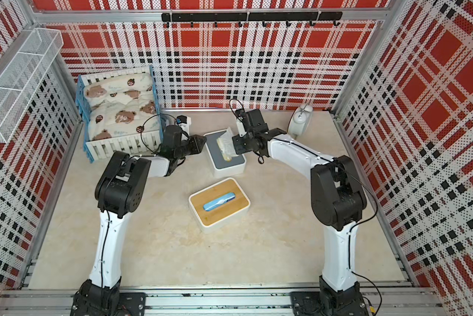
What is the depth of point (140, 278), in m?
0.808
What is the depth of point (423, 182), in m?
0.806
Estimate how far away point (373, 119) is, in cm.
103.4
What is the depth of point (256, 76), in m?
1.162
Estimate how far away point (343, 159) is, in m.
0.575
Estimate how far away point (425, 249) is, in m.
0.806
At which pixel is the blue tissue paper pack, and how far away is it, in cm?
(211, 204), 89.7 cm
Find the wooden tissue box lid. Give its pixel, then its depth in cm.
(211, 204), 89.8 cm
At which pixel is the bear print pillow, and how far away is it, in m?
(125, 105), 1.145 m
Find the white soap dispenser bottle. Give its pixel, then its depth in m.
(300, 120), 1.052 m
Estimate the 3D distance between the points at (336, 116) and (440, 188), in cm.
55.4
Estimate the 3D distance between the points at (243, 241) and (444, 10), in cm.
86.2
